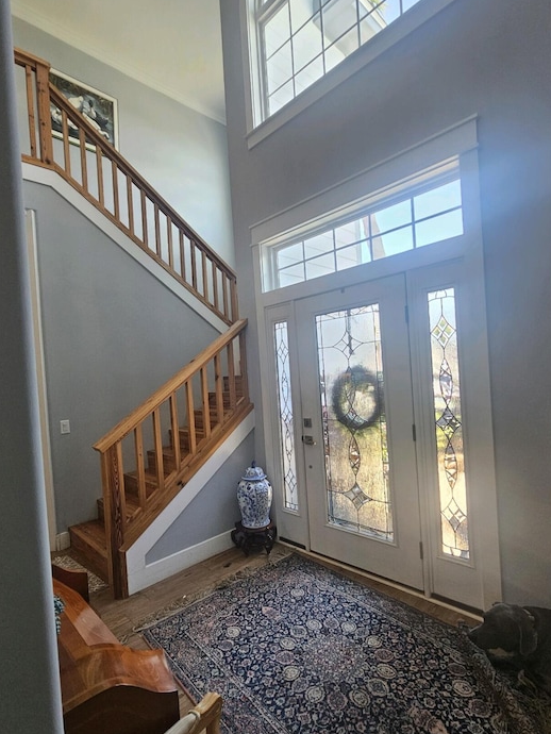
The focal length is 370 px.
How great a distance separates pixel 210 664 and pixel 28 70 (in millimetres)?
4544

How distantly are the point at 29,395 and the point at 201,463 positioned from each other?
8.12ft

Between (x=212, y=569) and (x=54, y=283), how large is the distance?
2.64m

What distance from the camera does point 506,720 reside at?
144cm

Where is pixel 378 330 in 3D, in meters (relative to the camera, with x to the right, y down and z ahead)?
(0.65, -0.23, 2.43)

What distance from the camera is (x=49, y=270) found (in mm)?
3061

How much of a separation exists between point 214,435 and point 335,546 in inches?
48.5

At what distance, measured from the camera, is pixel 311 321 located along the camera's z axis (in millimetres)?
2786

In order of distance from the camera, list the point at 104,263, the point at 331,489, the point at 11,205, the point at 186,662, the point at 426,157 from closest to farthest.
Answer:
1. the point at 11,205
2. the point at 186,662
3. the point at 426,157
4. the point at 331,489
5. the point at 104,263

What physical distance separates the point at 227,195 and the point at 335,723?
6098 millimetres

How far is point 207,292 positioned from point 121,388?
1671 mm

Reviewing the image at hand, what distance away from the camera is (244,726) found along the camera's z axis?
143 cm

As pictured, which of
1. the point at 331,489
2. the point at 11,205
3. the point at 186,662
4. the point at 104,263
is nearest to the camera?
the point at 11,205

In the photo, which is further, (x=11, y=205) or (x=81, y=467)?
(x=81, y=467)

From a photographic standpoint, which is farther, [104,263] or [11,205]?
[104,263]

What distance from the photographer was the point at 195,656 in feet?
5.90

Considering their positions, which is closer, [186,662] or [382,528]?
[186,662]

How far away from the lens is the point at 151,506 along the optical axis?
2.53 m

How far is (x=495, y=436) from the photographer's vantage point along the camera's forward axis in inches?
77.5

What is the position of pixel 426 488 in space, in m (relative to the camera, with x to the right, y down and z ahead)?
(0.89, 0.73, 2.21)

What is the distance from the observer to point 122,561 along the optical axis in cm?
234

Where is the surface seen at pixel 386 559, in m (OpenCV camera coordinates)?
(0.72, 1.26, 2.40)

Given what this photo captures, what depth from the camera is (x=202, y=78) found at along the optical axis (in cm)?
520
